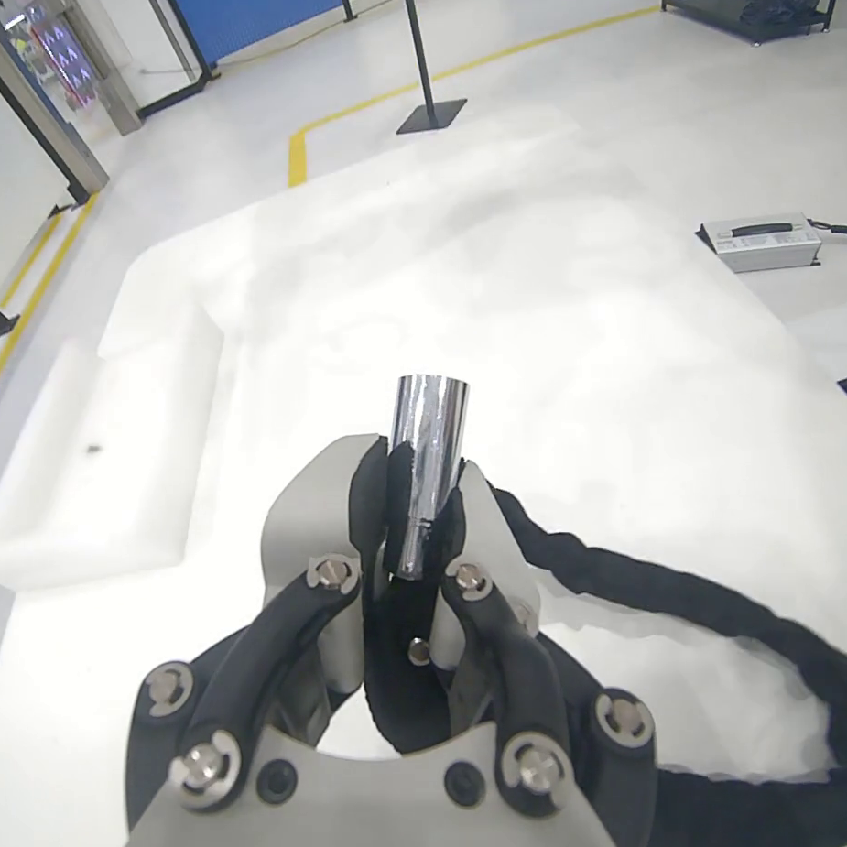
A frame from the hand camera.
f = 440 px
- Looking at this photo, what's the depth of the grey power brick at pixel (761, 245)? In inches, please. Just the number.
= 39.9
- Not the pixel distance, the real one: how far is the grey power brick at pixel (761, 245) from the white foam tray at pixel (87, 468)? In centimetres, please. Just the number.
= 147.4
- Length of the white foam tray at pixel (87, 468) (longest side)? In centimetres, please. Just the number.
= 26.4
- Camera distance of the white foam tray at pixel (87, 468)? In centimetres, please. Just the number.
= 37.7
